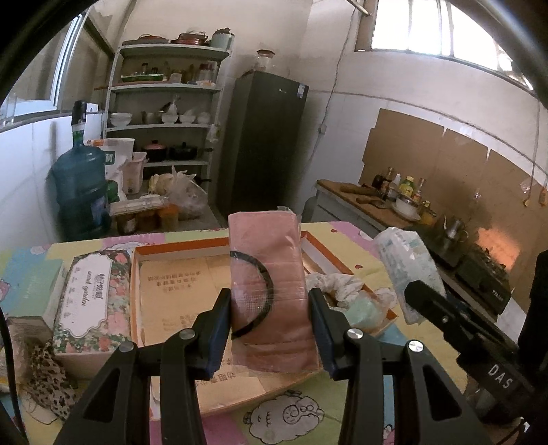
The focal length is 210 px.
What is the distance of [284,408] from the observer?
149mm

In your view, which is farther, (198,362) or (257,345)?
(257,345)

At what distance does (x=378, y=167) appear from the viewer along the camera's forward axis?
1.348m

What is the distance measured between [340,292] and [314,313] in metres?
0.183

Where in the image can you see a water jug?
(81, 192)

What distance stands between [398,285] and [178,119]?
6.234 ft

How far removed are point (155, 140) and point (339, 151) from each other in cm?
167.0

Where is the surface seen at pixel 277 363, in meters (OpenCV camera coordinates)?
(0.003, 0.065, 0.097)

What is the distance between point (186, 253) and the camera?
29.3 centimetres

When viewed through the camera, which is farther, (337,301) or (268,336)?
(337,301)

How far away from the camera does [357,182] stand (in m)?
1.562

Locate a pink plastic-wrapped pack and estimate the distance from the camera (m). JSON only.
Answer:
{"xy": [271, 294], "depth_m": 0.106}

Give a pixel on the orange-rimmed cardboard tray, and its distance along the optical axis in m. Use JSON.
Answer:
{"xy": [178, 291], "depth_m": 0.244}

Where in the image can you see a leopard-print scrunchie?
(48, 380)

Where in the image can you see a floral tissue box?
(94, 301)

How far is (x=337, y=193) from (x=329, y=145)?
36.58 inches

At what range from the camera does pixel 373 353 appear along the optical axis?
0.063 m

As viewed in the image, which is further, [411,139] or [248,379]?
[411,139]

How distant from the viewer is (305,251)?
1.270ft

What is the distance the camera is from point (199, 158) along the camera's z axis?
1778 mm

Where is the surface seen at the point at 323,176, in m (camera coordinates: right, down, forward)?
(0.482, -0.583, 1.863)

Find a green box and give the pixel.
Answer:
(31, 284)

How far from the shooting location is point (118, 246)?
0.944 feet
